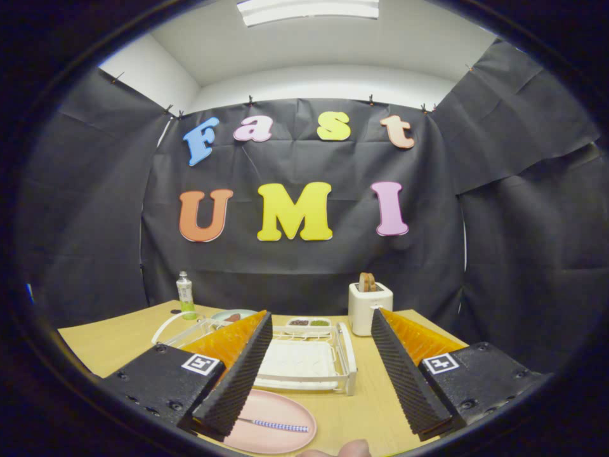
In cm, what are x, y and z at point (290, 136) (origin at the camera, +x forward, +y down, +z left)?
(99.5, -56.4, 8.4)

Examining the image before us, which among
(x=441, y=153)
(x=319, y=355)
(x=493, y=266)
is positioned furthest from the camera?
(x=441, y=153)

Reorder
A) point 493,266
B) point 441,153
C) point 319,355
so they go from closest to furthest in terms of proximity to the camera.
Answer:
point 319,355 → point 493,266 → point 441,153

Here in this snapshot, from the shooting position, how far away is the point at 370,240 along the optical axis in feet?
2.947

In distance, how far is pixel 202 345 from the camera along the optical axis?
0.083 metres

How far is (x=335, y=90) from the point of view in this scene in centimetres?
108.3

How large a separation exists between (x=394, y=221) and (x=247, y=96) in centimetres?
132.9

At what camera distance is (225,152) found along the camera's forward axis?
0.984 meters

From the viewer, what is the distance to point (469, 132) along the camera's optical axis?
2.214ft

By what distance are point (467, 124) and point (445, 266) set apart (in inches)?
35.15

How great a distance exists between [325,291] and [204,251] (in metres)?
0.611

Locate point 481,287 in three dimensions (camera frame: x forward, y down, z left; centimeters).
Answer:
(65.0, 31.7, -82.7)

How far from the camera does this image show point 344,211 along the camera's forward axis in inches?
36.77

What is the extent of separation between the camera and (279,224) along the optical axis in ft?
3.058

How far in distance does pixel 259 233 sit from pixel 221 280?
323 mm

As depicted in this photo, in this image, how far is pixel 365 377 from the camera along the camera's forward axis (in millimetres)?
292

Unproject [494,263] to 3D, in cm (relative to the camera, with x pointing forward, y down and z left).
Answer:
(59.0, 17.4, -83.3)

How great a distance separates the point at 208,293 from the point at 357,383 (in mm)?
828

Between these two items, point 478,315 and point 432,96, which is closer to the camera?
point 478,315

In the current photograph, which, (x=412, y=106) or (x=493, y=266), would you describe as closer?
(x=493, y=266)

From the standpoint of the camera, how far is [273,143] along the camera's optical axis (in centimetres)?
98.5

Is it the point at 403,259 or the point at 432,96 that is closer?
the point at 403,259

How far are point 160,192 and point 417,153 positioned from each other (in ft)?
4.806
